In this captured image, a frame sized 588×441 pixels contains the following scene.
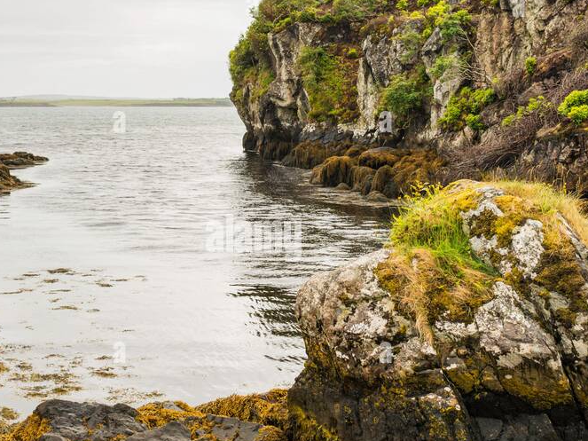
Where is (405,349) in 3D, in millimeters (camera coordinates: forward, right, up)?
(8071, 1139, -1316)

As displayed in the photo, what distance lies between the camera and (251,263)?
27.3 meters

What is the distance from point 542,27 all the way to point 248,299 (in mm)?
25549

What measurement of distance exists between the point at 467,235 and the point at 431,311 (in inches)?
44.7

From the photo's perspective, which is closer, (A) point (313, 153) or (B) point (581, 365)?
(B) point (581, 365)

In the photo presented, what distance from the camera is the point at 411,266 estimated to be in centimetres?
862

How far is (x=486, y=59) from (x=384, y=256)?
38.6 meters

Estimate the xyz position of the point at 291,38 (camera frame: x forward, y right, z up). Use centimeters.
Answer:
(7090, -29, 1588)

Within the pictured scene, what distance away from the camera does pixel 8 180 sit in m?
53.8

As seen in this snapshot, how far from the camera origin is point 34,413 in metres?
8.80

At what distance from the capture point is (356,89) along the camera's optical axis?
213 ft

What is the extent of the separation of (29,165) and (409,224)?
66482 millimetres

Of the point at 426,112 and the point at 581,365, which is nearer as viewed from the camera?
the point at 581,365

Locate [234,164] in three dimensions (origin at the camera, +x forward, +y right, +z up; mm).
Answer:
(75665, -5685, 5271)

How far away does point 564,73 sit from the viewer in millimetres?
34657

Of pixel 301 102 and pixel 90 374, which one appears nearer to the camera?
pixel 90 374

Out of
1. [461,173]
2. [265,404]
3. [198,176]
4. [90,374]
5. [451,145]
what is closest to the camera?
[265,404]

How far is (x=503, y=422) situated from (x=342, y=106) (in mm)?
58136

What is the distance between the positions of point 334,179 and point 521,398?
44.6 metres

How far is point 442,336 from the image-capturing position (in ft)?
26.5

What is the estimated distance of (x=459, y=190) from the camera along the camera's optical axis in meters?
9.52

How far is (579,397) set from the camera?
7775mm

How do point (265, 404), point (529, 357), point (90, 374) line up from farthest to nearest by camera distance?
point (90, 374) → point (265, 404) → point (529, 357)
